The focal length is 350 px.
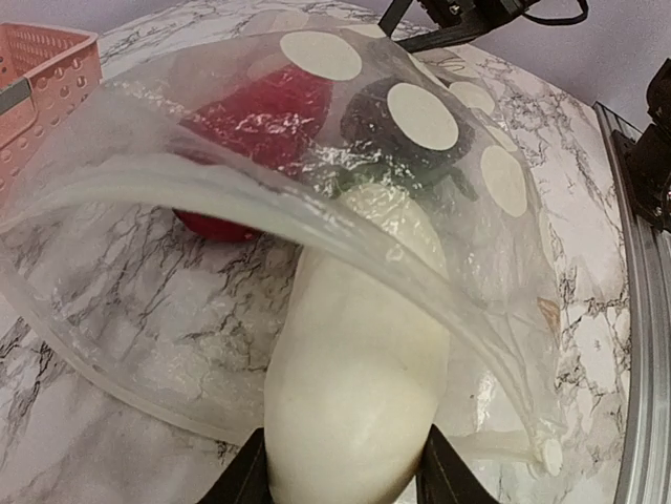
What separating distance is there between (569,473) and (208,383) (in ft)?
0.621

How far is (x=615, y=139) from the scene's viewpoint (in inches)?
14.78

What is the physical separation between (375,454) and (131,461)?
0.391 ft

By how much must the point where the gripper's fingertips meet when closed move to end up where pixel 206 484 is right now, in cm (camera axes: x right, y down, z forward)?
(-5.8, 4.1, 2.7)

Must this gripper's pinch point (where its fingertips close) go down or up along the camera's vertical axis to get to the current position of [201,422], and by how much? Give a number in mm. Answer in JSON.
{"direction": "down", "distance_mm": 18}

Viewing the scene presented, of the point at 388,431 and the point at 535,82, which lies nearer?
the point at 388,431

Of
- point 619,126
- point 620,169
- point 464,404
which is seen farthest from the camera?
point 619,126

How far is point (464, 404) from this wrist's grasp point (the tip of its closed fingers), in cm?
8.5

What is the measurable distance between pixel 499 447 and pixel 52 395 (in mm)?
219

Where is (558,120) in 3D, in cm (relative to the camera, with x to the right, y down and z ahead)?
(27.8, -17.8, 37.3)

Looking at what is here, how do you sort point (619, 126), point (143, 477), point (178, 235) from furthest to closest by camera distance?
1. point (619, 126)
2. point (178, 235)
3. point (143, 477)

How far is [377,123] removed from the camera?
0.107 m

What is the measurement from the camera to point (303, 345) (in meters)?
0.084

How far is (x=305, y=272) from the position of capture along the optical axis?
0.102m

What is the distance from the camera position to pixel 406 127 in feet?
0.362

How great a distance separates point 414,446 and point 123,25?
62.2cm

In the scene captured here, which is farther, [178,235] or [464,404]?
[178,235]

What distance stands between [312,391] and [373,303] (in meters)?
0.027

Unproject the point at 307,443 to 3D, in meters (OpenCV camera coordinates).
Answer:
(-0.007, 0.040, 0.070)

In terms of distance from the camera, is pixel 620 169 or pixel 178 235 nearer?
pixel 178 235

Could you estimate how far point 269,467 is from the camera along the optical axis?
7.7 centimetres

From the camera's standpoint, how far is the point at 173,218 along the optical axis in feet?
0.640

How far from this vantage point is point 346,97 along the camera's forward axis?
0.106 m

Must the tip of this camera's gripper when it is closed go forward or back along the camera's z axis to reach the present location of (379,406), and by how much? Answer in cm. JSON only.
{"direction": "back", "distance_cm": 2.0}

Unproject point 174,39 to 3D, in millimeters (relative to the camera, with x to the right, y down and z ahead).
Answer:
(-212, -278, 355)

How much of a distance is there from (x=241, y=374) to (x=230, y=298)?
4.0cm

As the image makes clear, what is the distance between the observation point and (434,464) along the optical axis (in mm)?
72
